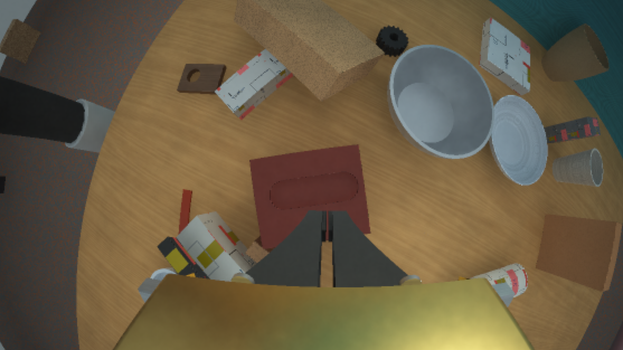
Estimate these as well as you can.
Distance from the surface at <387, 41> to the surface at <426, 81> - 7.6 cm
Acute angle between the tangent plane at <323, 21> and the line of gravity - 63°
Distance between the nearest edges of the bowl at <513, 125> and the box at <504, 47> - 3.6 cm
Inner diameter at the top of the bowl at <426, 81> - 13.6 cm
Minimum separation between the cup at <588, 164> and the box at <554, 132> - 2.1 cm
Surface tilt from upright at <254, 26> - 27°
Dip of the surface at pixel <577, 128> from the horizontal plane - 90°
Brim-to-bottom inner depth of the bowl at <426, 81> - 5.8 cm
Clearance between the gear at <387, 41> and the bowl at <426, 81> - 2.9 cm
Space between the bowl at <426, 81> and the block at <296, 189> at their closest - 5.4 cm
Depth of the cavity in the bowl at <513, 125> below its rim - 3.2 cm
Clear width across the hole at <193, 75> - 2.1 cm
